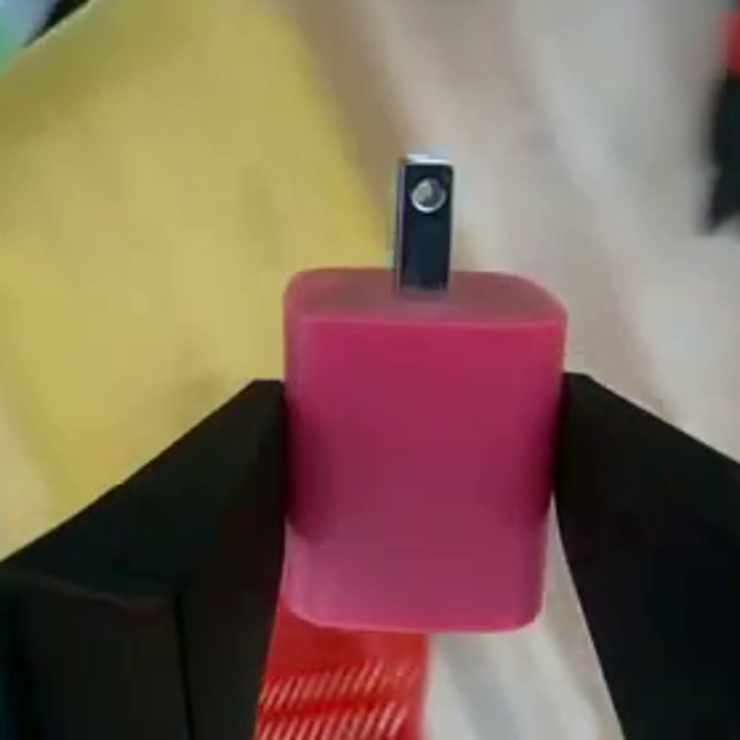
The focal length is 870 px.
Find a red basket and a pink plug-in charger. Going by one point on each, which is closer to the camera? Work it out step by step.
Red basket: at (347, 677), depth ≈ 36.3 cm
Pink plug-in charger: at (424, 344), depth ≈ 9.8 cm
Compare the depths: 9.8 < 36.3
Closer to the camera: pink plug-in charger
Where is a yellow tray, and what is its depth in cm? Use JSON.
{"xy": [38, 272], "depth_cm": 41.0}
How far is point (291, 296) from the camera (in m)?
0.105
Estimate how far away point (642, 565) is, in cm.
7.8
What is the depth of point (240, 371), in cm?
37.9
